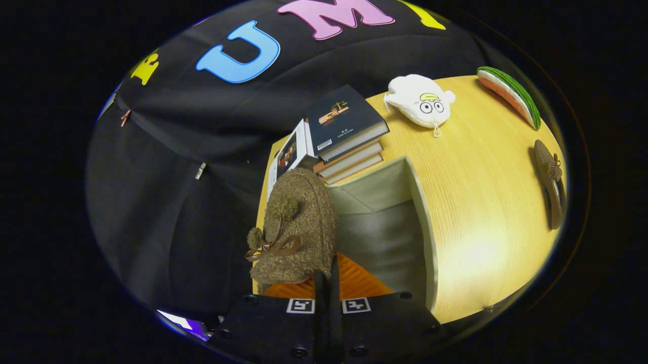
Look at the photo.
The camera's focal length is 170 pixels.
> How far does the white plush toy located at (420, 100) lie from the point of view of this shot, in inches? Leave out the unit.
11.3
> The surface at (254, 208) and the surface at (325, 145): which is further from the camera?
surface at (254, 208)
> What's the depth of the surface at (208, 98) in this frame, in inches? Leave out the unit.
18.8
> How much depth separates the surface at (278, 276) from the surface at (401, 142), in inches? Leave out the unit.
11.3
